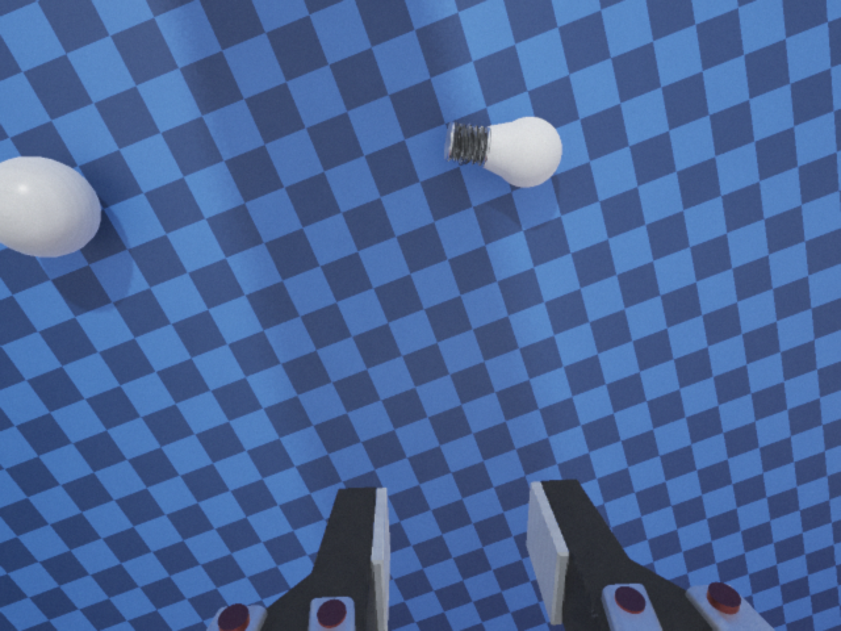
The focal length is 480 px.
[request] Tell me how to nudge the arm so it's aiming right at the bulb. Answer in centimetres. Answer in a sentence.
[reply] I'd say 3.1 centimeters to the right and 8.0 centimeters up.
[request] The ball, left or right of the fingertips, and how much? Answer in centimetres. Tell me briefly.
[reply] Just about 14.7 centimeters to the left.
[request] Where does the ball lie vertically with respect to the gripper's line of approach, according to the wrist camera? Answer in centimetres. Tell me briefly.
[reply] 5.9 centimeters up.
